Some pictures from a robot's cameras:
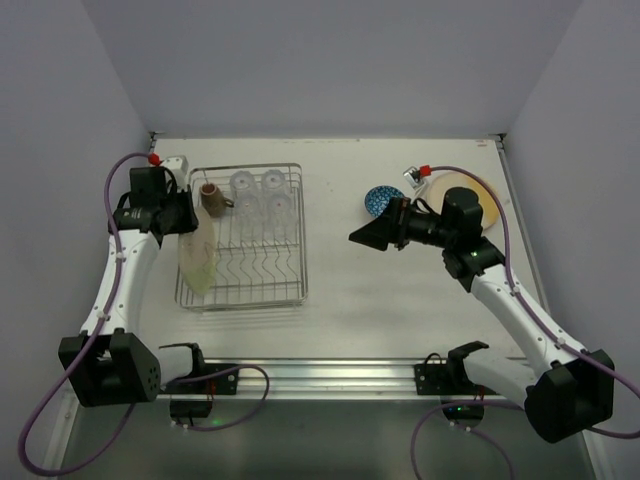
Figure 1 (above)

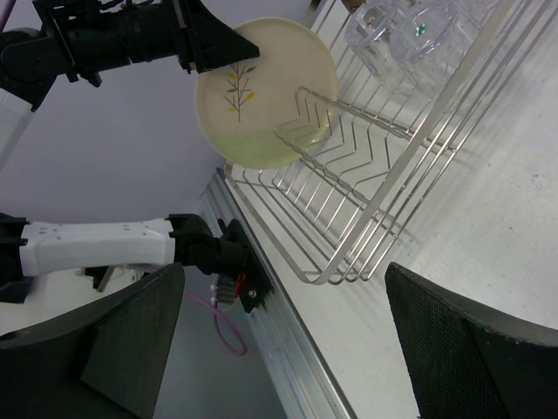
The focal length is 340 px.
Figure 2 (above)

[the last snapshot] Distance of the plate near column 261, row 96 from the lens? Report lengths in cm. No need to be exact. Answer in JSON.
{"estimate_cm": 49}
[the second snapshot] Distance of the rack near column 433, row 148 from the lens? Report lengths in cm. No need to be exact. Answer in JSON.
{"estimate_cm": 39}
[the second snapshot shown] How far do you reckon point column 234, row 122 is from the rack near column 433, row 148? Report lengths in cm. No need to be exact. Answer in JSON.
{"estimate_cm": 27}
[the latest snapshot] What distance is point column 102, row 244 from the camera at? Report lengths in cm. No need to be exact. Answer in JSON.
{"estimate_cm": 47}
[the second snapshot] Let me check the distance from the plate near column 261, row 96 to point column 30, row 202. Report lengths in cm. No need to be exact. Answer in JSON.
{"estimate_cm": 57}
